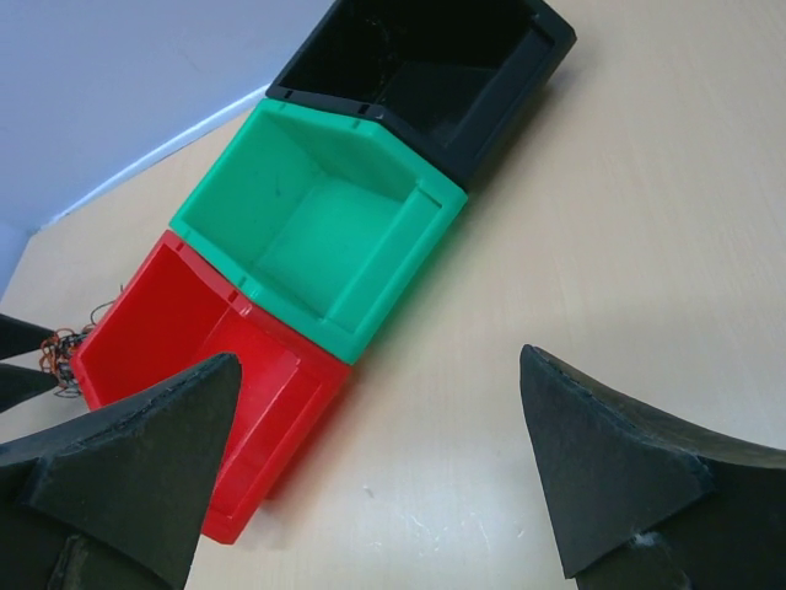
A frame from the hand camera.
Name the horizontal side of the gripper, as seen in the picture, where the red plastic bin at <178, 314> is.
left

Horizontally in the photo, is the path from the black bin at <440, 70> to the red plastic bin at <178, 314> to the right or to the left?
left

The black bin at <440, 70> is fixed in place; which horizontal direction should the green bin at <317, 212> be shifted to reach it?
right

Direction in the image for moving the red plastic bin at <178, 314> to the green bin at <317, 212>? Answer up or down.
up

